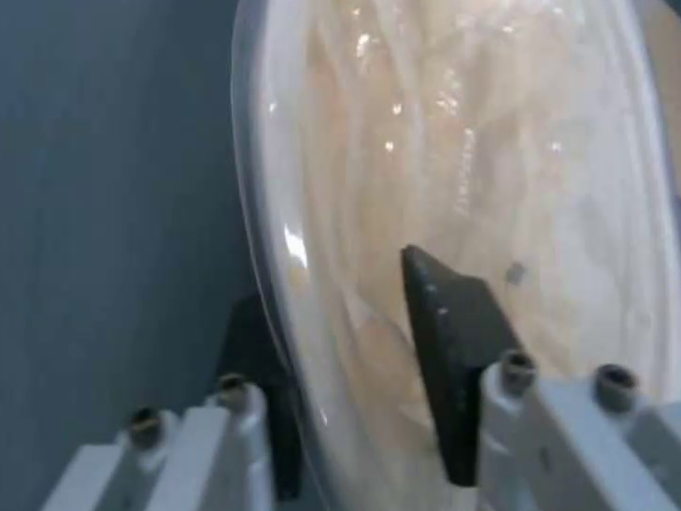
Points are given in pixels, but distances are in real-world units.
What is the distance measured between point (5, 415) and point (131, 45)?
0.092m

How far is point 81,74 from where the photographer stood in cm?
13.3

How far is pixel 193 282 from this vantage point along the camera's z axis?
132 mm

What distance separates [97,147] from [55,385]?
0.173 feet

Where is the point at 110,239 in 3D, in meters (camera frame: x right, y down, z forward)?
(-0.064, -0.003, 0.123)

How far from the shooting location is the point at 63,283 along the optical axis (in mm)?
113

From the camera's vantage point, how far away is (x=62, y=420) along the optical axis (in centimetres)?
10.3

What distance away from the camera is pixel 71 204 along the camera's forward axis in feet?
0.393

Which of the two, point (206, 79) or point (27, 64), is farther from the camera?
point (206, 79)

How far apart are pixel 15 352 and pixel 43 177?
37mm

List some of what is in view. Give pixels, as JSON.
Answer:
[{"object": "bowl", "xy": [466, 191]}]

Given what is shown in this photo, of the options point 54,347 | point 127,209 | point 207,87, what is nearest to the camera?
point 54,347

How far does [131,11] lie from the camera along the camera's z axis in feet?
0.490

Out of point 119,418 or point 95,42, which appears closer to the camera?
point 119,418

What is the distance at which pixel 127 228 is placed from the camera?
126mm

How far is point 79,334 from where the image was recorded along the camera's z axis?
111 mm

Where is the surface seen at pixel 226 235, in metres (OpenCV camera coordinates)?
(-0.036, -0.005, 0.142)

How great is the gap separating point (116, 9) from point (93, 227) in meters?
0.062
